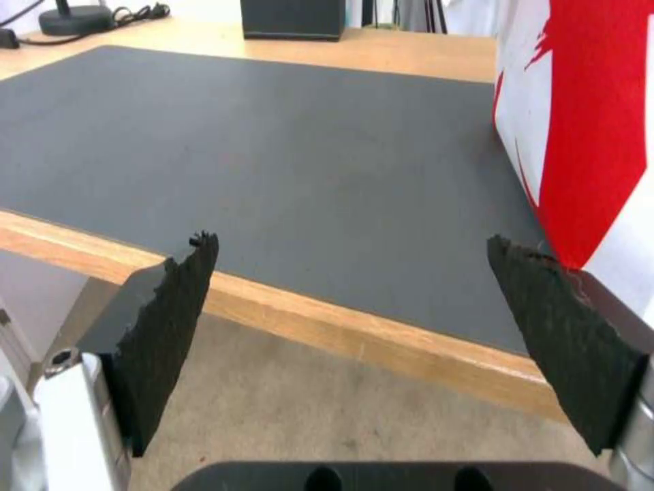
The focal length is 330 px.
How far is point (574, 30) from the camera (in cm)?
20.0
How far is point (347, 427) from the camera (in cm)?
98.3
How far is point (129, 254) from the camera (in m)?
0.266
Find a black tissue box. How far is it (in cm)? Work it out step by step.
Pixel: (307, 26)
Edge pixels: (242, 20), (345, 20)
Apparent size = 345 - 242 = 103 px
Real size ≈ 23.0 cm
Distance = focal length × real size / apparent size = 330 × 23.0 / 103 = 73.7 cm
